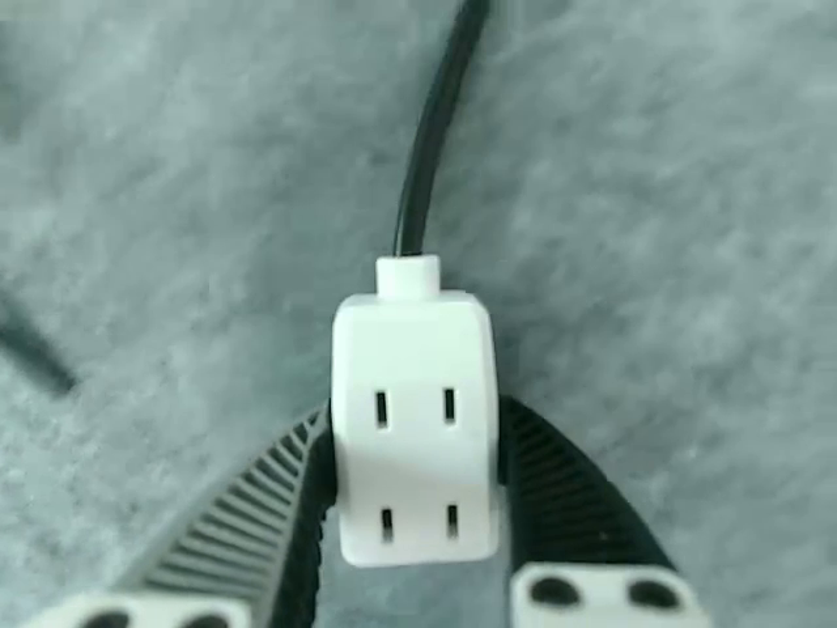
From the image, the width of the white outlet socket is estimated at 2.7 cm.
The true length of the white outlet socket, not its pixel size, is 5.2 cm.
Along the camera's viewing axis, the white outlet socket is 9.5 cm out.
